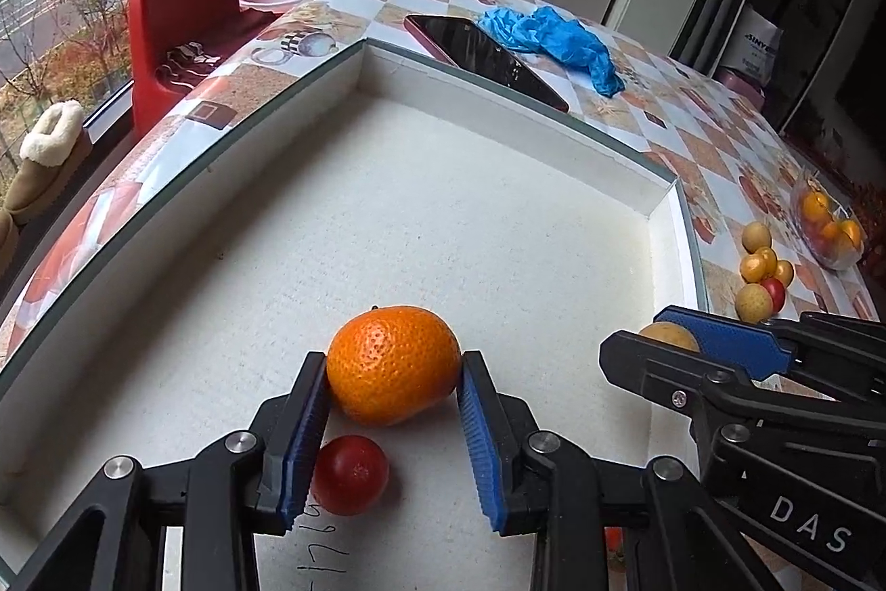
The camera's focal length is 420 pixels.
If this photo were placed immediately to the right of another photo, would the tan fruit seen at (664,332) be closer to the join than to this photo's outer edge? Answer in JSON.
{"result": "no"}
If this photo were printed on thin paper and viewed through the back against a light, would the red tomato seen at (352,466) appear to the left or right of the tan fruit seen at (664,332)? Answer in JSON.
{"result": "right"}
